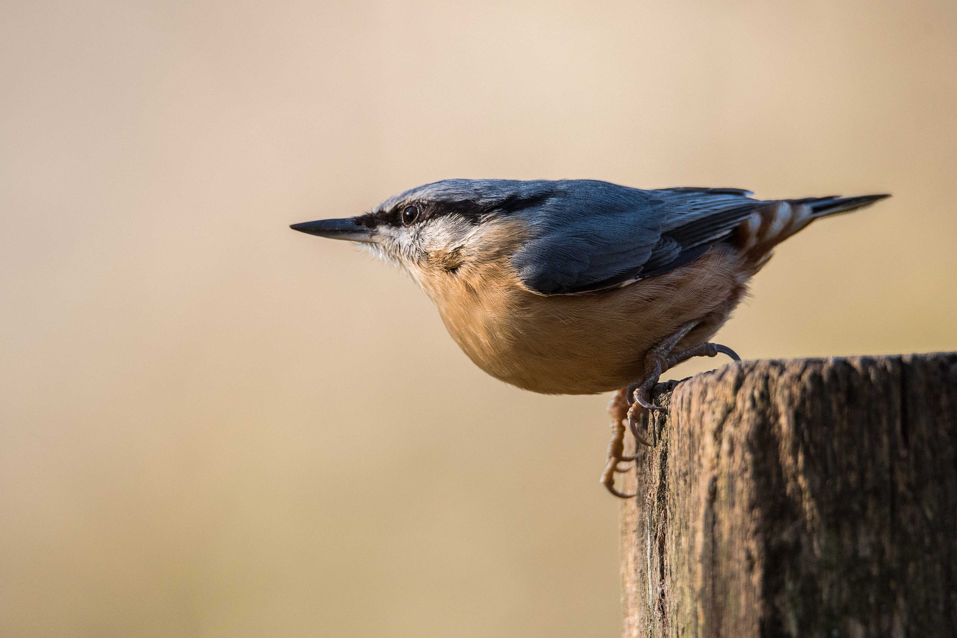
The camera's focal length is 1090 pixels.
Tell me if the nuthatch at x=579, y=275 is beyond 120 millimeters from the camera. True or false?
True.
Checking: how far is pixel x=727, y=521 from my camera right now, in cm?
It's roughly 15.7 centimeters from the lens.
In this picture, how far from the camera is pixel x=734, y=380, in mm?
Around 158 millimeters.
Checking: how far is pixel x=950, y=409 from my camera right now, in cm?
I'd estimate 15.0 centimeters.
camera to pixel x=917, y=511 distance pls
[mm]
Maybe 150 millimeters.
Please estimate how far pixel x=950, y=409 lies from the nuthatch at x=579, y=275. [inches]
approx 4.1 inches
